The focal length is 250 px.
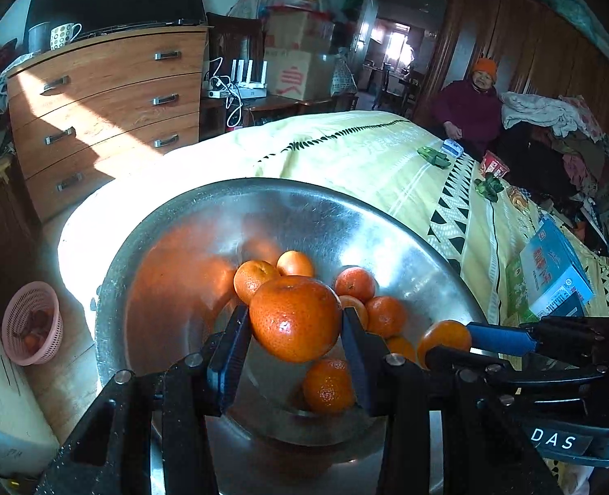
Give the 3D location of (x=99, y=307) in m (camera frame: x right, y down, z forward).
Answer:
(-0.096, 0.028, 0.086)

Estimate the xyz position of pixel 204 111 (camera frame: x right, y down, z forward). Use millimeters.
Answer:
(-475, -650, 1006)

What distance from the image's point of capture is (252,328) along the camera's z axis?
0.106 metres

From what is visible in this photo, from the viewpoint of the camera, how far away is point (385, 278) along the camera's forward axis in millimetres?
251

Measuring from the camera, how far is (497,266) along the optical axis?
37.3 centimetres

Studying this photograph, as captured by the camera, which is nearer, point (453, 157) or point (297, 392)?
point (297, 392)

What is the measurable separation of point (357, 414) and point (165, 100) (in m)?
1.046

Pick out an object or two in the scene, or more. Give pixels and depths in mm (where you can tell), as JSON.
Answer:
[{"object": "wide metal basin", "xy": [258, 205], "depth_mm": 222}, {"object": "large mandarin", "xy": [294, 318], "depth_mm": 99}, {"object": "pink basket", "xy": [34, 324]}, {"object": "person", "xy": [470, 108], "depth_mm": 1127}, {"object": "blue box", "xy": [552, 266]}]

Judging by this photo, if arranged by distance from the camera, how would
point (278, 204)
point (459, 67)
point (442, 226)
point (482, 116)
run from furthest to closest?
point (459, 67) → point (482, 116) → point (442, 226) → point (278, 204)

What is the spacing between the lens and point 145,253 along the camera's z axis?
12.5 centimetres

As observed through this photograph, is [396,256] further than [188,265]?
Yes

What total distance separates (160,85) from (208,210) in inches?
34.28

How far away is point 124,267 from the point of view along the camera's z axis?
0.360 feet

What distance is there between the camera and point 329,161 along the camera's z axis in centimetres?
47.6

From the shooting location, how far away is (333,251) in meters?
0.260

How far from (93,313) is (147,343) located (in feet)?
0.434

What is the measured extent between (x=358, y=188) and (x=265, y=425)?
38.8 centimetres

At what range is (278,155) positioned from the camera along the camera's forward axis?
15.45 inches
